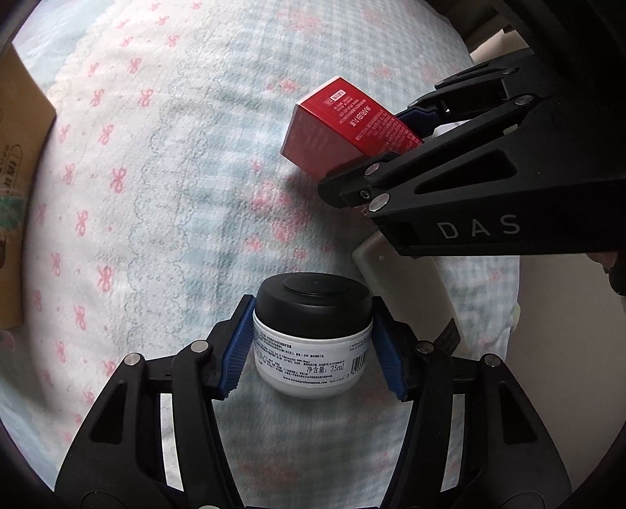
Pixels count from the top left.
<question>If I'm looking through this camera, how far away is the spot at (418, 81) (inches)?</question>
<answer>The spot at (418, 81) sits about 7.9 inches away.</answer>
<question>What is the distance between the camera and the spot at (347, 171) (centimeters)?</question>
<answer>That's 10.3 centimeters.</answer>
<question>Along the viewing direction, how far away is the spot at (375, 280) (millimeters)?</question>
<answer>It's about 137 millimeters away.</answer>
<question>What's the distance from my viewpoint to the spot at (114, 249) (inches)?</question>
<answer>Depth: 3.8 inches.</answer>
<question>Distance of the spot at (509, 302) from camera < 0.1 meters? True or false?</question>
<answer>False</answer>
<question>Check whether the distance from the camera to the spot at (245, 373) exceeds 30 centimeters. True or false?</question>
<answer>False</answer>
